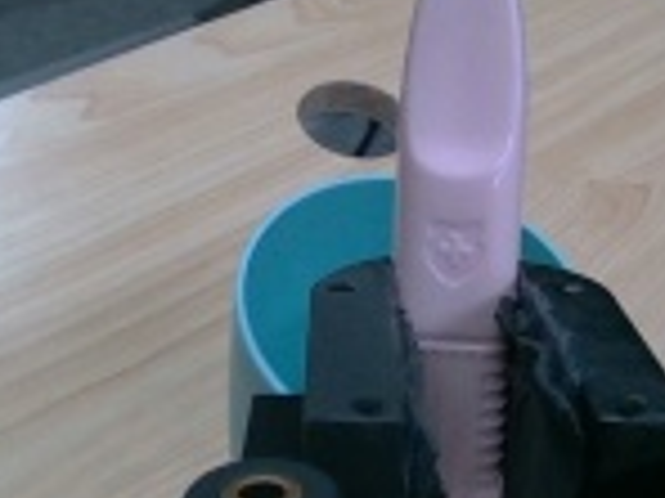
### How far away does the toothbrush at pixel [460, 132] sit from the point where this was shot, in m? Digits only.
0.100

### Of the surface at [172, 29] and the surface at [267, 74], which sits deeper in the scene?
surface at [172, 29]

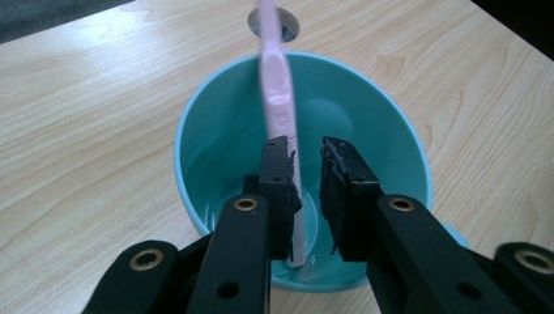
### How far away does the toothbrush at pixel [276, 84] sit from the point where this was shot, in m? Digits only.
0.102

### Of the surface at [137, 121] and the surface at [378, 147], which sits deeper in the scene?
surface at [137, 121]

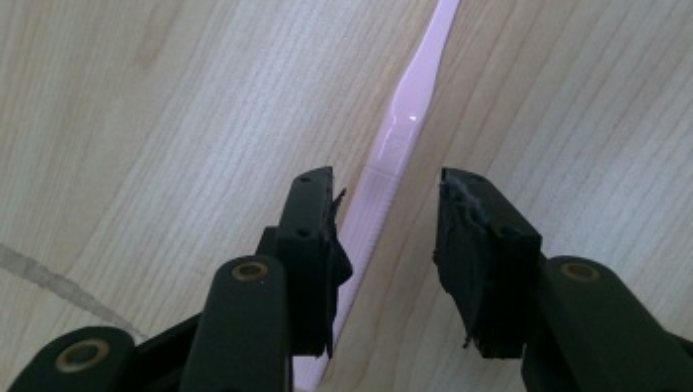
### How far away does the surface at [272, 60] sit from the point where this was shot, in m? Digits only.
0.138

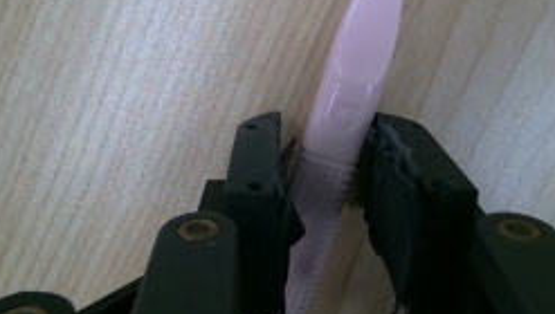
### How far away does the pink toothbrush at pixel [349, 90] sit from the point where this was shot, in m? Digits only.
0.086

